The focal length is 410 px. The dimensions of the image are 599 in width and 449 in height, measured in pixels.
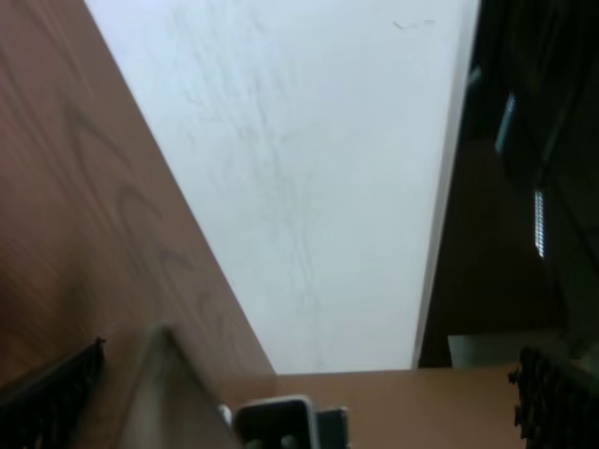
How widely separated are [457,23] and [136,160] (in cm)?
36.4

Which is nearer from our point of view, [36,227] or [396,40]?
[36,227]

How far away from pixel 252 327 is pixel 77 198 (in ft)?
1.95

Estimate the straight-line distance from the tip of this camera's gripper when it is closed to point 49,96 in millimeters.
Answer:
346

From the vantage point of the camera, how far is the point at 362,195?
22.06 inches

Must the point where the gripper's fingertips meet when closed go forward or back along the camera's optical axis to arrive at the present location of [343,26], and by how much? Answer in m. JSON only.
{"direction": "forward", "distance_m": 0.289}

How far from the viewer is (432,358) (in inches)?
40.10

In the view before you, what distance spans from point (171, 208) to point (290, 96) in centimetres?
22.0

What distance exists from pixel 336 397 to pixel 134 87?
0.83 metres

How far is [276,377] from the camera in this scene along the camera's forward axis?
43.20 inches

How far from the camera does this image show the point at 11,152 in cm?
30.0

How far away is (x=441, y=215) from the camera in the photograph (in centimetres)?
58.6

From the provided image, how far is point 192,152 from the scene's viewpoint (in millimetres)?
520

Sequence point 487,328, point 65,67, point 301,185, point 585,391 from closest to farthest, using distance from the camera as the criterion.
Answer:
point 585,391 < point 65,67 < point 301,185 < point 487,328

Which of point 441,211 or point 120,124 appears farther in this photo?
point 441,211

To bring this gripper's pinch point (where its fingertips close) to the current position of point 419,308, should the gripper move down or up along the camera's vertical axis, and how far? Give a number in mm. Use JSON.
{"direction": "down", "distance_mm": 135}

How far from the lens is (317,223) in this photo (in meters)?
0.61

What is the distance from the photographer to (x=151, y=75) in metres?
0.44

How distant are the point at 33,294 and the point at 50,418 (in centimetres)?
28.1

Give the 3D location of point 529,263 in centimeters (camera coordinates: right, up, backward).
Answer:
(67.3, -11.5, -114.1)

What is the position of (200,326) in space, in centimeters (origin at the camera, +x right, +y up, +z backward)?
(-14.9, -15.4, -62.2)

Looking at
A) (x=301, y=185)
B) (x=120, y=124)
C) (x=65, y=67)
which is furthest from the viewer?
(x=301, y=185)

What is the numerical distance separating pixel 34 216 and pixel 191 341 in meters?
0.33

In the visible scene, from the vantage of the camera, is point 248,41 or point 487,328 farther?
point 487,328

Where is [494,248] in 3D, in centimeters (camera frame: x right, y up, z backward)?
(59.4, -7.4, -119.5)

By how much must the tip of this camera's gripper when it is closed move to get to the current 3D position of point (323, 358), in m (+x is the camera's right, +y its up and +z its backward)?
(0.057, -0.302, -0.917)

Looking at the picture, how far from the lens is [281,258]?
69.1cm
